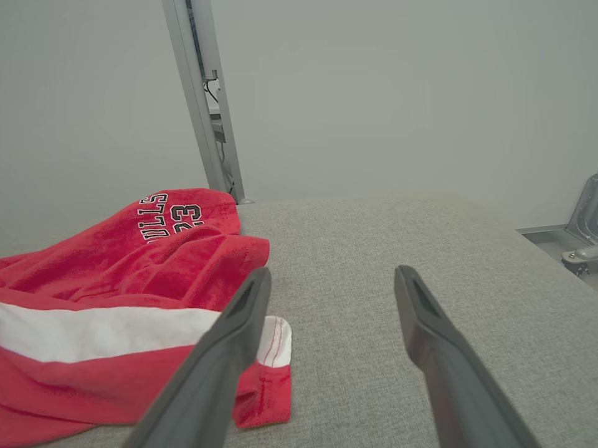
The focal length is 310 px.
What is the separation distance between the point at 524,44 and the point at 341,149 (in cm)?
43.7

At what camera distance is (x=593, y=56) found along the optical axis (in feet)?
2.096

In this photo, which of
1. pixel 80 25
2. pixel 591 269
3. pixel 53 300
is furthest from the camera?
pixel 591 269

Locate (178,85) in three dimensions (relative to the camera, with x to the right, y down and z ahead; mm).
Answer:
(-222, -256, 611)

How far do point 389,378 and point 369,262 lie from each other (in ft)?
0.391

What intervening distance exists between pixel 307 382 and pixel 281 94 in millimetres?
581

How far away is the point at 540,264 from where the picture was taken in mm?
269

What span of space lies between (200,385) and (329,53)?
2.164ft

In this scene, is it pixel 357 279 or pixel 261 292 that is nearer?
pixel 261 292

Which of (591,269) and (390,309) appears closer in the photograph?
(390,309)

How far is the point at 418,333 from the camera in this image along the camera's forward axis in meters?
0.080

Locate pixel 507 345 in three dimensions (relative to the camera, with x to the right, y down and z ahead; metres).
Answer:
(0.142, 0.083, 0.192)

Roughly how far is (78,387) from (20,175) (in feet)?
2.201

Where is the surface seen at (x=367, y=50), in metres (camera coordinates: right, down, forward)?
(0.133, -0.336, 0.610)

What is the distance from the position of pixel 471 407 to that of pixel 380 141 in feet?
2.290

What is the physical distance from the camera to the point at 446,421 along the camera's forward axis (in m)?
0.062

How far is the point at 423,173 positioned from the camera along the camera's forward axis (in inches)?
29.53

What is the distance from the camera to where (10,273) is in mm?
242

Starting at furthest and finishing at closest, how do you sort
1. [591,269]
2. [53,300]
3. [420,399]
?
[591,269] > [53,300] > [420,399]

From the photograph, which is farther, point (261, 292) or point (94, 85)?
point (94, 85)

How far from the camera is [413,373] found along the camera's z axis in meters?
0.180

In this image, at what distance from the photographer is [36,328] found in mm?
187

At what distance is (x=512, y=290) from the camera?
239 mm
